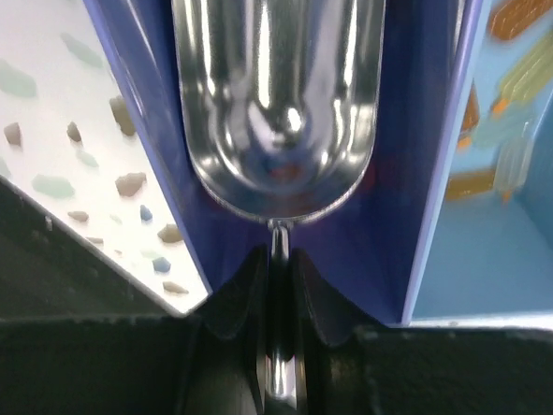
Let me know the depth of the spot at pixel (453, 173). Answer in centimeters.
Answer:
I'd estimate 18.6 cm.
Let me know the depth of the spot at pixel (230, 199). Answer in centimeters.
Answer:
I'd estimate 12.0 cm.
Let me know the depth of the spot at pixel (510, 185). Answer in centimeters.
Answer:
I'd estimate 18.6 cm.
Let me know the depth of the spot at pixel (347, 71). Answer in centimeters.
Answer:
I'd estimate 10.5 cm.
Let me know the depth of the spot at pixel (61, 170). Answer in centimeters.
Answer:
I'd estimate 18.5 cm.
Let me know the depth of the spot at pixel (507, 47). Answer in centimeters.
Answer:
I'd estimate 14.2 cm.
